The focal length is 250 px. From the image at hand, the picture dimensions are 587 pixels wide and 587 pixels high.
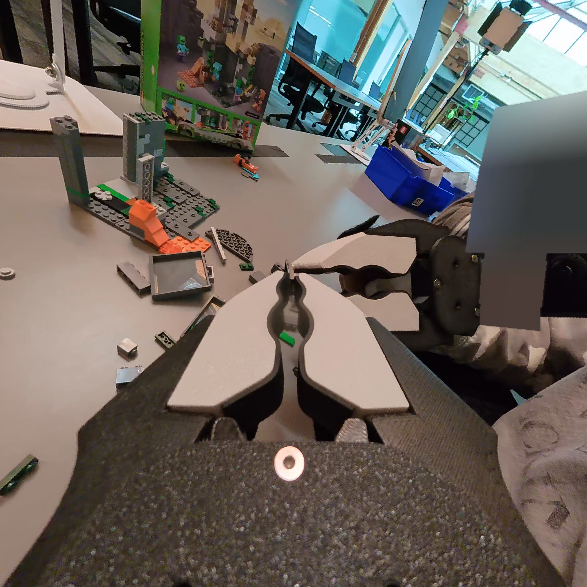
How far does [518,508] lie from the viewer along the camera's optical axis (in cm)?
20.4

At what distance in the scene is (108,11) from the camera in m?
1.601

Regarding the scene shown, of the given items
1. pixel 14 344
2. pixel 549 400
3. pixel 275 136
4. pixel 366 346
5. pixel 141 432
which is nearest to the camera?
pixel 141 432

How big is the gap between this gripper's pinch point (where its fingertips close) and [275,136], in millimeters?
699

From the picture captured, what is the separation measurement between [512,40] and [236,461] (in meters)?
3.511

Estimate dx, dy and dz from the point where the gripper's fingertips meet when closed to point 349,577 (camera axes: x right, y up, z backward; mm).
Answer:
(9, -51, 107)

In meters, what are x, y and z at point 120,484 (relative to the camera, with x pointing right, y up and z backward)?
(-0.034, -0.038, -0.049)

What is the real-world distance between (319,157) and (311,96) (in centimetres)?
313.0

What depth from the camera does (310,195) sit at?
1.741ft

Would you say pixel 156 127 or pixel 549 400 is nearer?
pixel 549 400

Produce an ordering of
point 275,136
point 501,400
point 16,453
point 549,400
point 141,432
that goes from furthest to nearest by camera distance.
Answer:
point 275,136 > point 501,400 > point 549,400 > point 16,453 > point 141,432

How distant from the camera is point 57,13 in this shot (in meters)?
0.294

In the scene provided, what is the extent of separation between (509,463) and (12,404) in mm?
388

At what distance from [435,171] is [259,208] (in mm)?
705

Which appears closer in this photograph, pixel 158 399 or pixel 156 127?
pixel 158 399

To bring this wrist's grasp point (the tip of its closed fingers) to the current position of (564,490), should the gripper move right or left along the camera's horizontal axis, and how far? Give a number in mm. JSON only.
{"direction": "right", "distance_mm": 214}

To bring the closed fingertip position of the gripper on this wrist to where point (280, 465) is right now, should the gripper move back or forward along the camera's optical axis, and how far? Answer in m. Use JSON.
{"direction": "back", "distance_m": 0.094}

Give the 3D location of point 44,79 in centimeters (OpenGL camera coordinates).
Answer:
(-34.5, 29.7, -34.1)

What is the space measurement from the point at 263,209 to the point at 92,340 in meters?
0.296

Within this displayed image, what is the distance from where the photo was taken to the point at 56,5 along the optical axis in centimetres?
28.9

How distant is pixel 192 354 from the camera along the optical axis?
0.077 m

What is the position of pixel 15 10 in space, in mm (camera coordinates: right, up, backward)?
(-2232, 2269, -1977)

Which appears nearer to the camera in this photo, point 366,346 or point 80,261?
point 366,346

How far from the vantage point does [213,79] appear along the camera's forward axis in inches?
15.76

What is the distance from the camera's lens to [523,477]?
21.9 cm

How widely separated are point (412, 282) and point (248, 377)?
0.535 ft

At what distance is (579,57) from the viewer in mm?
4275
